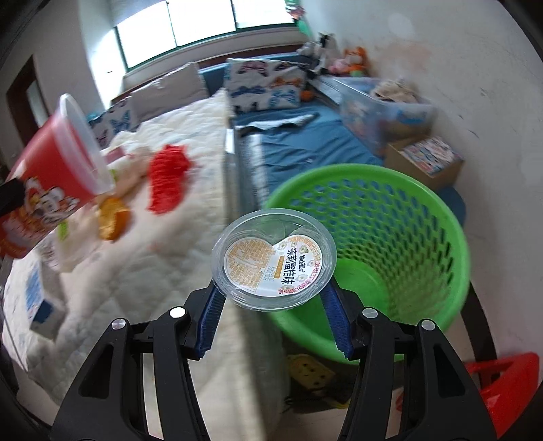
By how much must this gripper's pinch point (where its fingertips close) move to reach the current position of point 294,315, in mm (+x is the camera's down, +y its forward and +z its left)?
(51, 44, -18)

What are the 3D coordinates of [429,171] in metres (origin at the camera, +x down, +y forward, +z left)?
(-0.158, 0.546, -0.523)

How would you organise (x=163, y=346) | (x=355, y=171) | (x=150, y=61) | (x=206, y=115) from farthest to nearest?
(x=150, y=61)
(x=206, y=115)
(x=355, y=171)
(x=163, y=346)

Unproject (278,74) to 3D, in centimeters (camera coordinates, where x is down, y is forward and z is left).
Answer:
(-101.7, 122.4, -3.8)

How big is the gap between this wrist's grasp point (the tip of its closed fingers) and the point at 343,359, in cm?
9.7

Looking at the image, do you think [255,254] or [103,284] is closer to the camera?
[255,254]

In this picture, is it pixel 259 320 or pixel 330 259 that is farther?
pixel 259 320

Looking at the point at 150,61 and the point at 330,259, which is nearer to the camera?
the point at 330,259

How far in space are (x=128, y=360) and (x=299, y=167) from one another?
77.6 cm

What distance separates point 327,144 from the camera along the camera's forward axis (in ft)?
2.791

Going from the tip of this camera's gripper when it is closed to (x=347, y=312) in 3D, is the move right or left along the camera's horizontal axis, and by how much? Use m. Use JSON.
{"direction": "right", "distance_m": 0.030}

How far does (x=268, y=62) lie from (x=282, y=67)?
4.28 inches

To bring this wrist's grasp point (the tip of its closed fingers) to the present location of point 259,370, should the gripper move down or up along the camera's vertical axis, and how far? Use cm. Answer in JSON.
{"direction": "down", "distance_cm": 7.3}

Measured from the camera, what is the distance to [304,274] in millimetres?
101

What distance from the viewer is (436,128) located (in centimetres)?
61.4

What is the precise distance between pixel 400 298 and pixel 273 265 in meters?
0.330

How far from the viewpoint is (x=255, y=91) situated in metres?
1.255

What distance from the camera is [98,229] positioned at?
0.229m

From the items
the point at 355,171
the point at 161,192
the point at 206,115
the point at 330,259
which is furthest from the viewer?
the point at 206,115

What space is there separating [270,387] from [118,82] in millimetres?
2711

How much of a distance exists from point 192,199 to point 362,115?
797 millimetres

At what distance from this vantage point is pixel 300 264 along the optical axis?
107 mm

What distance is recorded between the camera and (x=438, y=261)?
21.9cm

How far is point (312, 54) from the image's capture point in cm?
120.7

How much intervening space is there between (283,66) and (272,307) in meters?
1.601

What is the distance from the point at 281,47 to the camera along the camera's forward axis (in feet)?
4.673

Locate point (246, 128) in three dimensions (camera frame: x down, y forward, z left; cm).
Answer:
(-48.6, 105.0, 14.7)
